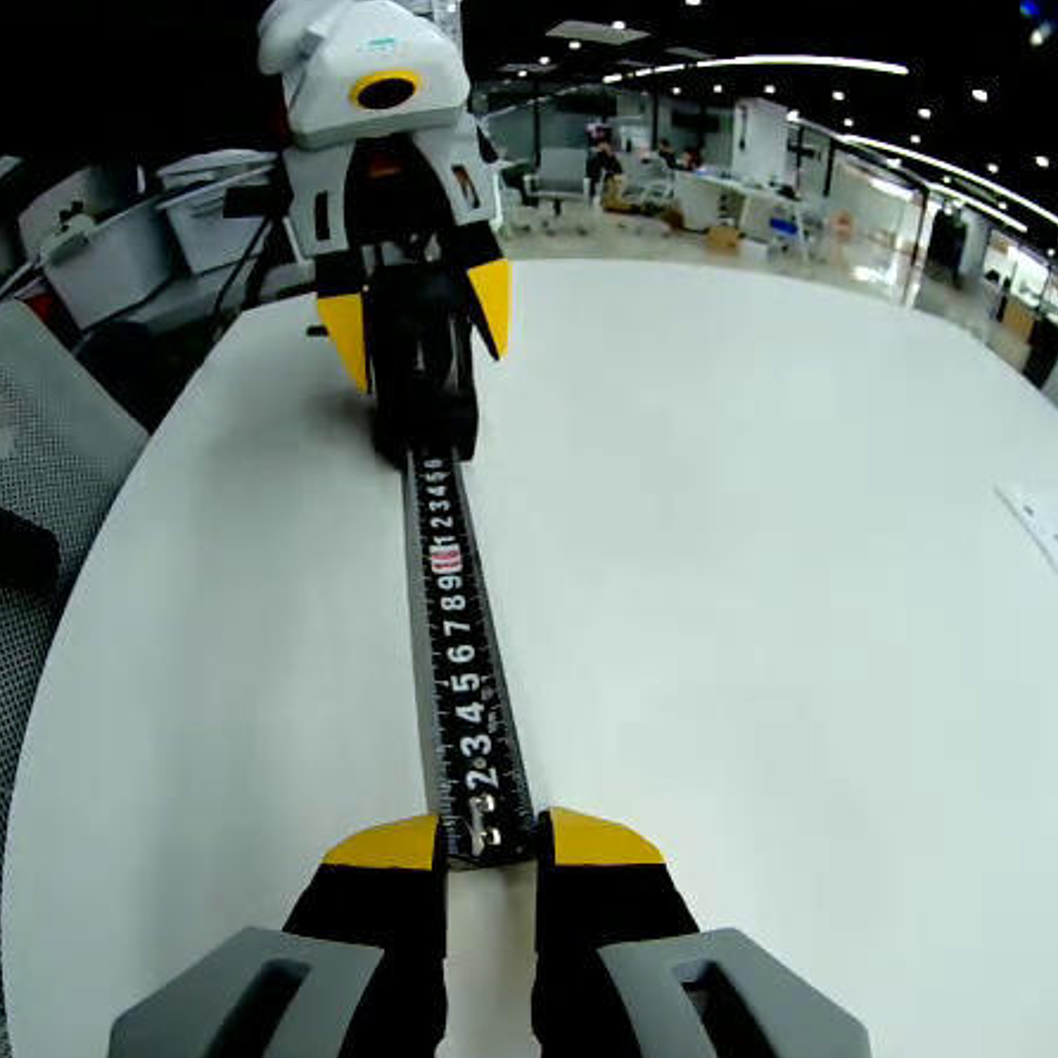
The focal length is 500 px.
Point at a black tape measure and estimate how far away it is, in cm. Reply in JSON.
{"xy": [485, 810], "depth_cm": 11.8}
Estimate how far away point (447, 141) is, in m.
0.17
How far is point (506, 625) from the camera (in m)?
0.17
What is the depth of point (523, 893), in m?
0.11
